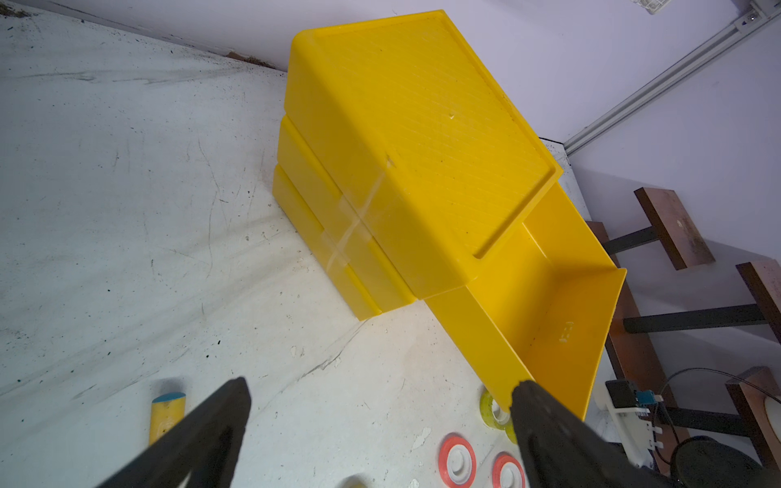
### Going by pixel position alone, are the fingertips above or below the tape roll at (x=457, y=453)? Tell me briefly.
The fingertips appear above the tape roll at (x=457, y=453) in the picture.

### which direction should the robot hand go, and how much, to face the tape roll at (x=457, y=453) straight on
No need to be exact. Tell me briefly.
4 inches right and 12 inches down in the gripper frame.

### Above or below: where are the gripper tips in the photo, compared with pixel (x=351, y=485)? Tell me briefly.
In the photo, the gripper tips are above pixel (x=351, y=485).

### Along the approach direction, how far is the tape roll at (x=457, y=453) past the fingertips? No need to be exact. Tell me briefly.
6 inches from the fingertips.

